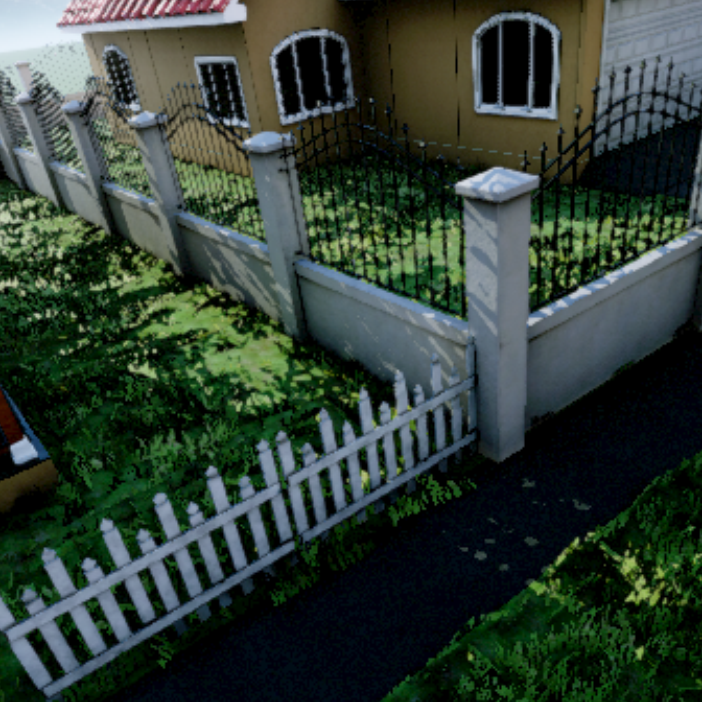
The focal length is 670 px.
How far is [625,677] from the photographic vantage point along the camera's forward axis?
3.99 metres

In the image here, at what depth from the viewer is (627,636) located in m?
4.21

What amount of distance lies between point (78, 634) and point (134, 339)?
16.1 feet

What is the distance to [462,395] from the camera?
20.7 ft

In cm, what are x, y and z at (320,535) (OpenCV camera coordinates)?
(-25, 153, 528)

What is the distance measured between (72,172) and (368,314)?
978 cm

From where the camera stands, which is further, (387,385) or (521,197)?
(387,385)

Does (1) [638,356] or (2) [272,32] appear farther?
(2) [272,32]

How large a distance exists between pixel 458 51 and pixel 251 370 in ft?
29.3

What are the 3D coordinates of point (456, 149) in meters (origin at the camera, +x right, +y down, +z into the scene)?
(2.23, -4.12, 14.72)

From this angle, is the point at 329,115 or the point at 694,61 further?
the point at 329,115

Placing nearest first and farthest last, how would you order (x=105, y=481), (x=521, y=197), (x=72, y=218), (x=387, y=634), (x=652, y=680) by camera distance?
(x=652, y=680), (x=387, y=634), (x=521, y=197), (x=105, y=481), (x=72, y=218)

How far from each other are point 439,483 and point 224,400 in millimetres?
2778

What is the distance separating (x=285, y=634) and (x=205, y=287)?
6.71 m

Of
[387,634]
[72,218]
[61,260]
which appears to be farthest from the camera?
[72,218]

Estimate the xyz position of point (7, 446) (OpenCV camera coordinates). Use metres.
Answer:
(-3.15, 0.91, 6.10)

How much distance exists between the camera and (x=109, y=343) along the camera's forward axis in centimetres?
912

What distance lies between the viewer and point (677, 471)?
5.45 metres

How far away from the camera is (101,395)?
7791mm

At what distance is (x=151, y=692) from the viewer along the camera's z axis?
4.30 meters

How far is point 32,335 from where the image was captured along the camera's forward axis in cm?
953

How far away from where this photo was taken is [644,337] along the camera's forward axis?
23.6 feet

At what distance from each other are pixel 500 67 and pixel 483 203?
9.21 m
